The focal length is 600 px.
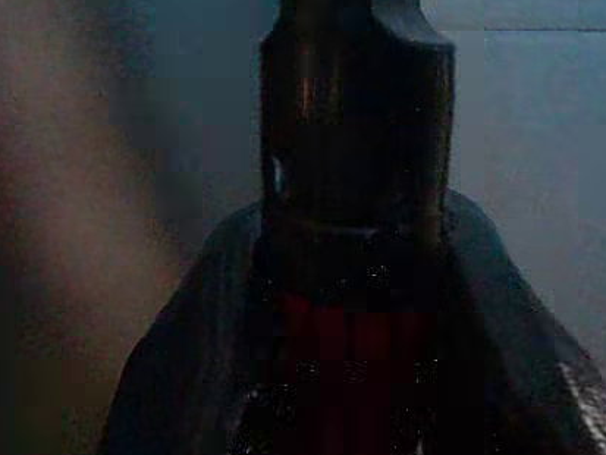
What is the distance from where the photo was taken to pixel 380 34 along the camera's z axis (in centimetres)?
6.0

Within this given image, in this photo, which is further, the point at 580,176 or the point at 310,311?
the point at 580,176

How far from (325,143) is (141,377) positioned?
0.031 meters

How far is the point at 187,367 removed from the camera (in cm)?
6.3

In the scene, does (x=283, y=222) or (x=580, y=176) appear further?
(x=580, y=176)

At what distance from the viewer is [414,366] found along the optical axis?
7.5 cm

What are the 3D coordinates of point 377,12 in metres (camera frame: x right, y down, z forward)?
(0.008, -0.022, 0.061)

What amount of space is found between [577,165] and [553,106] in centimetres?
4.0

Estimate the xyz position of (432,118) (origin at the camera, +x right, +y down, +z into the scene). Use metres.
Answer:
(0.014, -0.012, 0.065)

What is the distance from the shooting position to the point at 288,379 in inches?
3.05

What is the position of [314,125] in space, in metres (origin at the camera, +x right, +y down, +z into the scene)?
(0.001, -0.011, 0.064)

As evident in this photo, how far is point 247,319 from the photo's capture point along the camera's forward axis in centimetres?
6.9

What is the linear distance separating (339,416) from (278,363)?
1.0 cm

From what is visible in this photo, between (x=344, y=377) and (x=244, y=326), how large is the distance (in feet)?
0.048

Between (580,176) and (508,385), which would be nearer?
(508,385)

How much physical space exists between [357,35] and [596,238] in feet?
1.216

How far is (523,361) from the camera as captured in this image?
0.061 meters

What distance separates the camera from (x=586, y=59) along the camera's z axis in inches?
13.16

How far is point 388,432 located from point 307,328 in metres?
0.018

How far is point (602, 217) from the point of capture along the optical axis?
374 mm

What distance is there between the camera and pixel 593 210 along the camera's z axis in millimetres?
376
